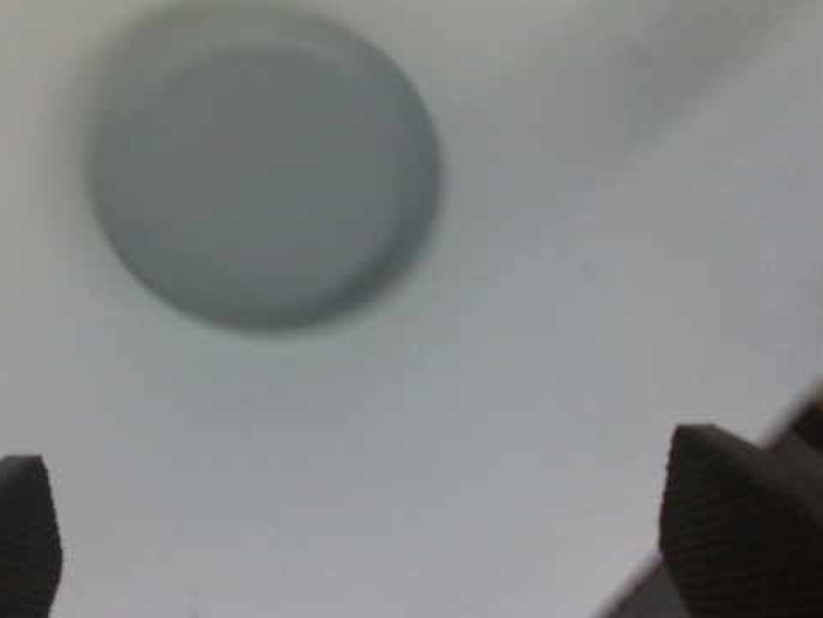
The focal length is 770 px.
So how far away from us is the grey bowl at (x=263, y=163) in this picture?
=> 41.3 centimetres
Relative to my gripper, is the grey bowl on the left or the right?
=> Left
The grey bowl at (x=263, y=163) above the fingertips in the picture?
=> Yes
